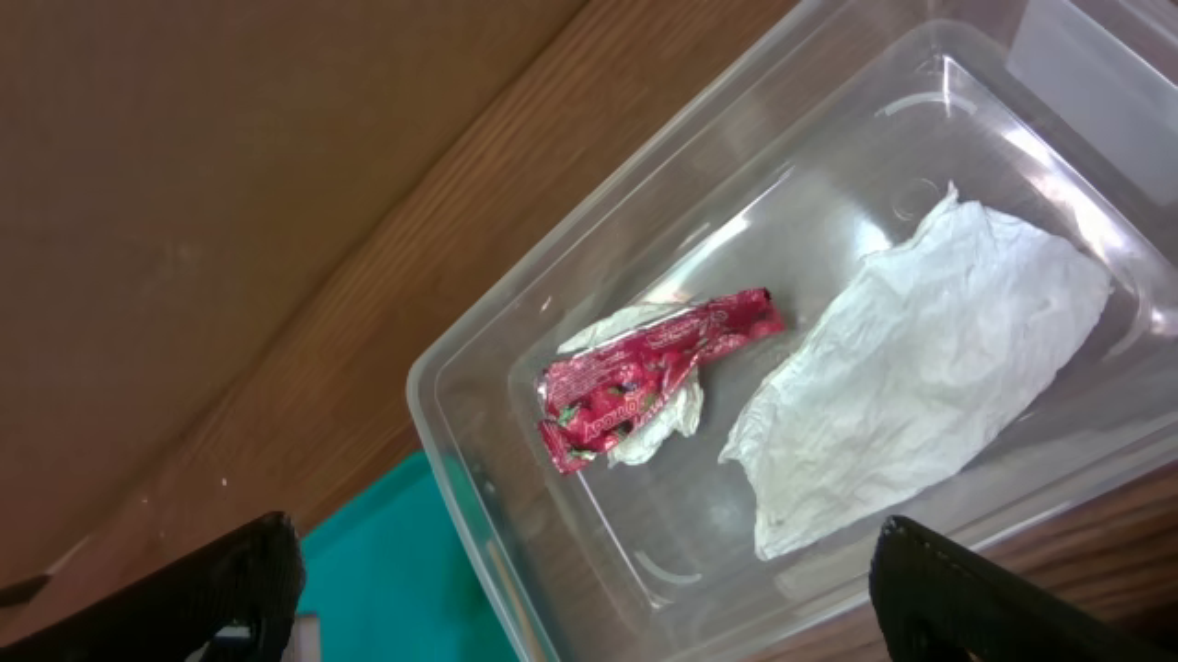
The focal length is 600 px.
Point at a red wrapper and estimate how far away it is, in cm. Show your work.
Pixel: (608, 387)
Edge pixels: (542, 432), (756, 289)
Size in pixels = sqrt((756 - 542)^2 + (432 - 289)^2) = 257 px
Physical size: about 13.3 cm
Distance = focal length * physical size / size in pixels = 600 * 13.3 / 257 = 31.1 cm
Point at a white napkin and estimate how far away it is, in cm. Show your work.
Pixel: (963, 315)
Edge pixels: (757, 520), (1045, 233)
Size in pixels = sqrt((1045 - 757)^2 + (520 - 233)^2) = 407 px
Physical size: about 17.9 cm
Distance = focal length * physical size / size in pixels = 600 * 17.9 / 407 = 26.4 cm
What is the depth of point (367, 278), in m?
0.501
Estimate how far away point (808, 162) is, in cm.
31.4
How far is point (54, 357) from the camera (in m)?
0.443
